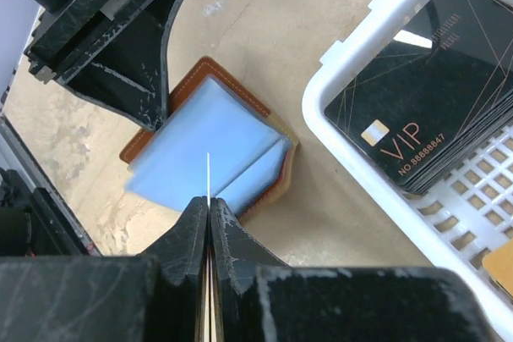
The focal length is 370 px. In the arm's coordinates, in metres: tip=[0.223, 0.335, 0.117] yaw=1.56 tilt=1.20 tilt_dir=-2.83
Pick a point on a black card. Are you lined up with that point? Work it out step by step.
Black card: pixel (470, 52)
Where the gripper would land if it went straight down: (317, 220)
Offset right in the image ≈ 0.093 m
Offset up in the image ≈ 0.066 m
Image right, in the arm's axes = (cos(yaw), sin(yaw)) = (cos(1.56), sin(1.56)) = (0.011, 1.000)
Image up, in the arm's axes = (-sin(yaw), cos(yaw)) = (-1.000, 0.011)
Move = offset right × image right + offset up × image up = 0.093 × (0.011, 1.000) + 0.066 × (-1.000, 0.011) = (-0.065, 0.094) m
Target = tip + move = (0.223, 0.335) + (-0.065, 0.094) = (0.158, 0.429) m
Distance to move = √((-0.065)² + 0.094²) = 0.114 m
Lined up (within 0.02 m)? 0.114 ≥ 0.02, so no
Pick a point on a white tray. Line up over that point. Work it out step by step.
White tray: pixel (502, 191)
Where the gripper would land if it went straight down: (317, 220)
Offset right in the image ≈ 0.094 m
Offset up in the image ≈ 0.008 m
Image right, in the arm's axes = (cos(yaw), sin(yaw)) = (cos(1.56), sin(1.56)) = (0.011, 1.000)
Image up, in the arm's axes = (-sin(yaw), cos(yaw)) = (-1.000, 0.011)
Move = offset right × image right + offset up × image up = 0.094 × (0.011, 1.000) + 0.008 × (-1.000, 0.011) = (-0.007, 0.094) m
Target = tip + move = (0.223, 0.335) + (-0.007, 0.094) = (0.216, 0.429) m
Distance to move = √((-0.007)² + 0.094²) = 0.094 m
Lined up before moving (within 0.02 m)? 0.094 ≥ 0.02, so no
